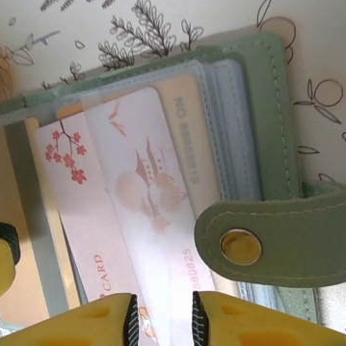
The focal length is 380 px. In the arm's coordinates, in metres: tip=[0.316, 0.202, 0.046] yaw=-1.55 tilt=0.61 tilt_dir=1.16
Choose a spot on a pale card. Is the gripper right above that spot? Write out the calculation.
Pale card: at (149, 185)
Going straight down, the gripper lands at: (206, 270)
Gap right in the picture ≈ -0.017 m
Gap up in the picture ≈ 0.024 m
Picture right, in the arm's axes = (cos(yaw), sin(yaw)) = (cos(-1.55), sin(-1.55)) = (0.021, -1.000)
Picture up, in the arm's axes = (-sin(yaw), cos(yaw)) = (1.000, 0.021)
Move = gap right * picture right + gap up * picture up = -0.017 * (0.021, -1.000) + 0.024 * (1.000, 0.021) = (0.024, 0.018) m
Target = tip + move = (0.316, 0.202) + (0.024, 0.018) = (0.340, 0.220) m
Distance to move = sqrt(0.024^2 + 0.018^2) = 0.030 m
Lined up (within 0.02 m)? 0.030 >= 0.02, so no
